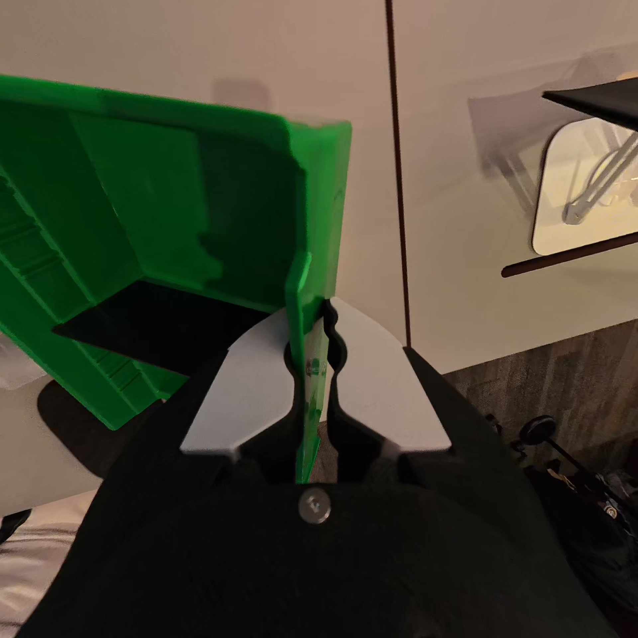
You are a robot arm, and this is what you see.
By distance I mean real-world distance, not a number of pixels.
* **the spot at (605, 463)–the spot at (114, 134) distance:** 130.8 in
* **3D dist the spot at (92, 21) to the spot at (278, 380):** 12.8 in
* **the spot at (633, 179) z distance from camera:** 14.9 in
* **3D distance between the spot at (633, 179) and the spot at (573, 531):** 51.2 in
